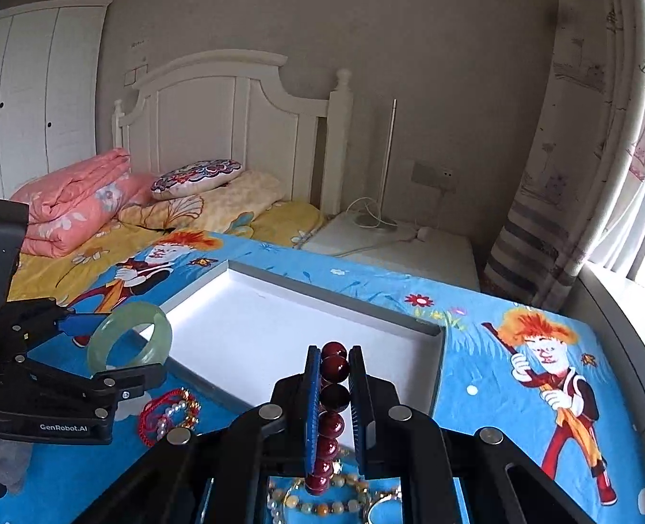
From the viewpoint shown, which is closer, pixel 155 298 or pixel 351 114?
pixel 155 298

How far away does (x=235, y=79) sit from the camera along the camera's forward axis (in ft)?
3.499

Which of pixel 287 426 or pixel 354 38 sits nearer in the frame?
pixel 287 426

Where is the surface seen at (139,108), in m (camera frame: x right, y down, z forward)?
(-1.065, -0.917, 1.301)

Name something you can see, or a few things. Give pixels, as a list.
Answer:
- dark red bead bracelet (334, 368)

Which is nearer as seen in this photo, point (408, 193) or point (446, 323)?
point (446, 323)

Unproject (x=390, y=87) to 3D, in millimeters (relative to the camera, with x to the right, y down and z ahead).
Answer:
(240, -644, 919)

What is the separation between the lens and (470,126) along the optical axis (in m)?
0.877

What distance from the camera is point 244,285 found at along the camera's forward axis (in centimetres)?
38.4

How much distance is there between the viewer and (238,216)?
37.26 inches

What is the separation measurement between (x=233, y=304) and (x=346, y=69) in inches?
37.94

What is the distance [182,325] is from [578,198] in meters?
0.876

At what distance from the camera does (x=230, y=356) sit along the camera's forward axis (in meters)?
0.277

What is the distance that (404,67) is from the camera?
34.09 inches

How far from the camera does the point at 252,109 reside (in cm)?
110.4

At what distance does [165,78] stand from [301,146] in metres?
0.898

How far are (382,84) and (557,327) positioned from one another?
0.962m

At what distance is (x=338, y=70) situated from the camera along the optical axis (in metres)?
0.926
